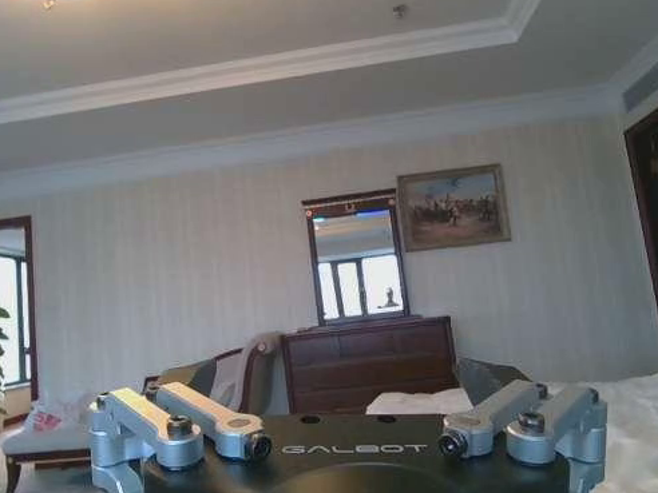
Q: Please estimate how far the spot at x=241, y=159 lies from the spot at x=573, y=372. I need it in m. Reply in plain English.
A: The distance from the spot at x=241, y=159 to the spot at x=573, y=372 is 3.02m.
Q: Checking: how far is the spot at x=395, y=253 from my camera right now? I need it in m. Reply in plain English.
A: The camera sees the spot at x=395, y=253 at a depth of 4.14m.
Q: Please compare the spot at x=68, y=404 and the spot at x=555, y=128 and say which is nearer to the camera. Reply in plain English.
A: Looking at the spot at x=68, y=404 and the spot at x=555, y=128, the camera sits closer to the spot at x=68, y=404.
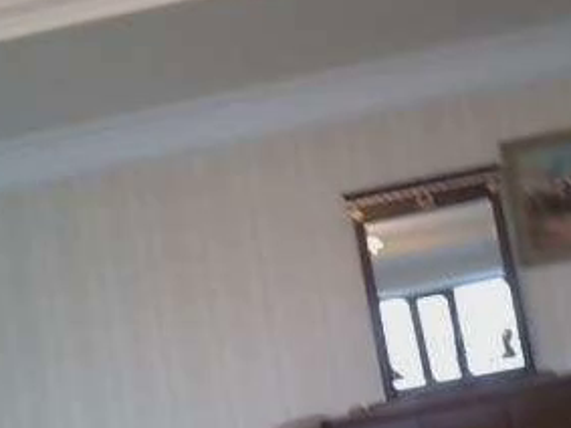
Q: Please estimate how far the spot at x=527, y=336 lies from the spot at x=420, y=368. I need it in m. Reply in plain English.
A: The distance from the spot at x=527, y=336 to the spot at x=420, y=368 is 0.52m.
Q: Checking: how far is the spot at x=420, y=368 from my camera right now? I need it in m. Reply in plain English.
A: The camera sees the spot at x=420, y=368 at a depth of 3.62m.
Q: Please compare the spot at x=489, y=380 and the spot at x=71, y=198 and say which is nearer to the camera. Reply in plain English.
A: Looking at the spot at x=489, y=380 and the spot at x=71, y=198, the camera sits closer to the spot at x=489, y=380.
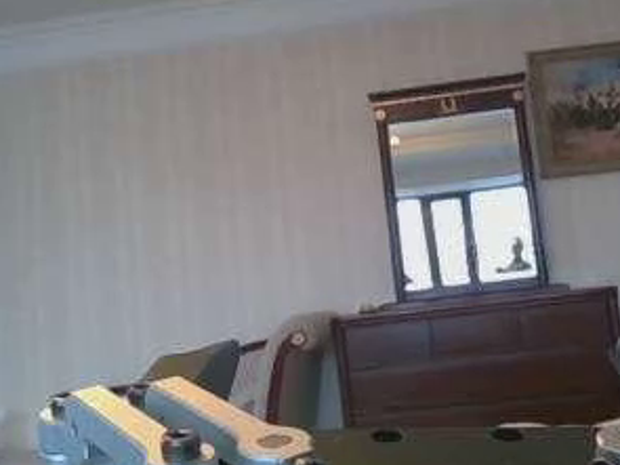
Q: Please estimate how far the spot at x=177, y=257 lies from the spot at x=507, y=329. I need it in m. Reply in plain English.
A: The distance from the spot at x=177, y=257 to the spot at x=507, y=329 is 1.61m.
Q: Checking: how far is the spot at x=135, y=329 from my camera right now? I need it in m. Reply in plain English.
A: The camera sees the spot at x=135, y=329 at a depth of 4.06m.
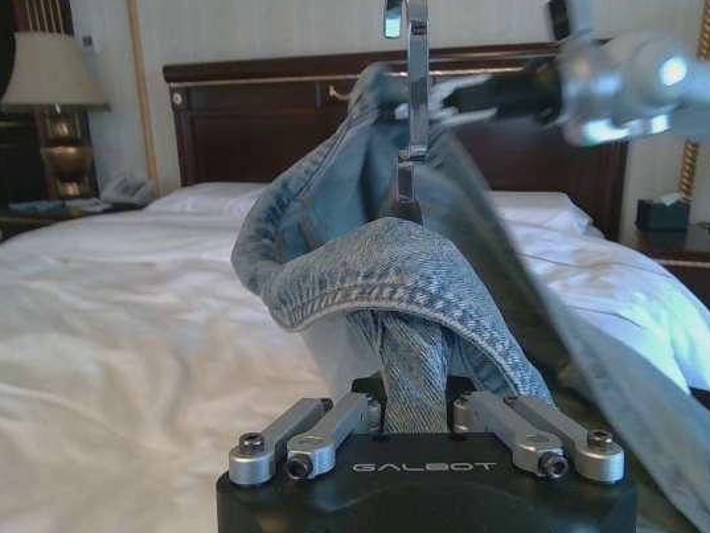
Q: Please estimate how far the spot at x=653, y=8 lies from the spot at x=612, y=224. I need it in m. Reply in plain English.
A: The distance from the spot at x=653, y=8 to the spot at x=612, y=224 is 0.74m.
Q: Checking: how far is the spot at x=612, y=224 from my camera right now? I need it in m. Reply in plain English.
A: The camera sees the spot at x=612, y=224 at a depth of 1.86m.
